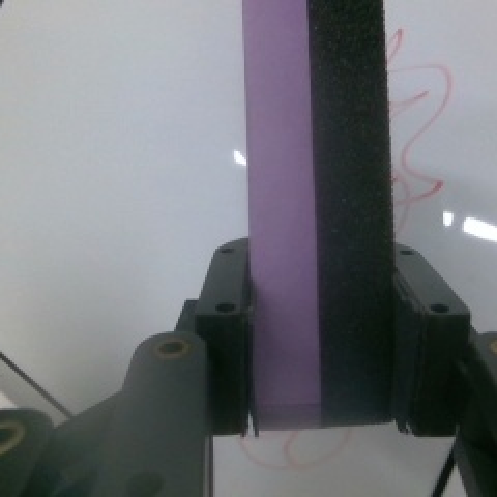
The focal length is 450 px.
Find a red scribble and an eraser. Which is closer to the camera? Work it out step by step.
Red scribble: pixel (437, 185), depth: about 17.8 cm
Eraser: pixel (315, 187), depth: about 8.8 cm
Depths: 8.8 < 17.8
Closer: eraser
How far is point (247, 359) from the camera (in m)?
0.08
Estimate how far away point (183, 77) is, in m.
0.24
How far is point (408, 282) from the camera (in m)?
0.09
